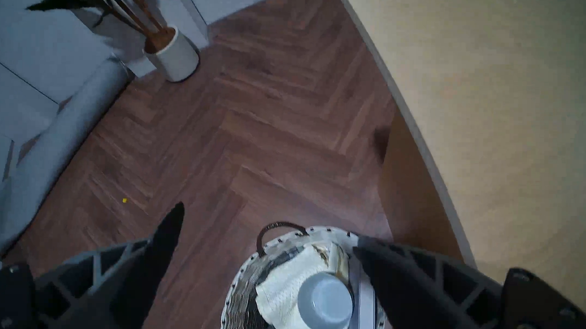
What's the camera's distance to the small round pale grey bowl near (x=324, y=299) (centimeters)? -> About 53.6 centimeters.
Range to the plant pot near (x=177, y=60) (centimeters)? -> The plant pot near (x=177, y=60) sits about 130.4 centimeters away.
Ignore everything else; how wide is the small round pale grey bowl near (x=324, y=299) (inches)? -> I'd estimate 4.5 inches.
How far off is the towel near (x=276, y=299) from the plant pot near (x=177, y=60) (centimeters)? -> 120.9 centimeters or so.
